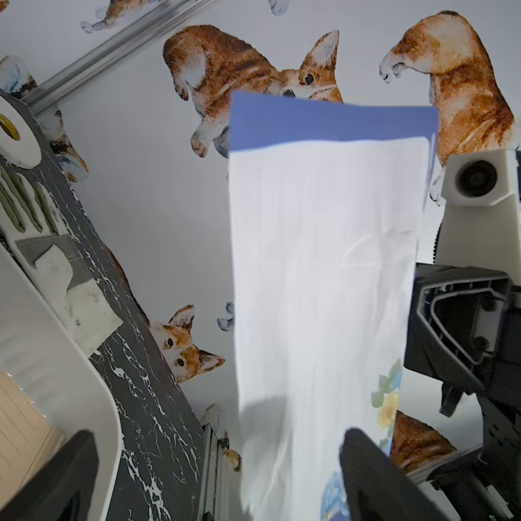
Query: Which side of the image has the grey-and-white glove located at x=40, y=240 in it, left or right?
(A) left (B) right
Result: A
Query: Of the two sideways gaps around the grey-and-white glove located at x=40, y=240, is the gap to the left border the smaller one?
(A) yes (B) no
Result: A
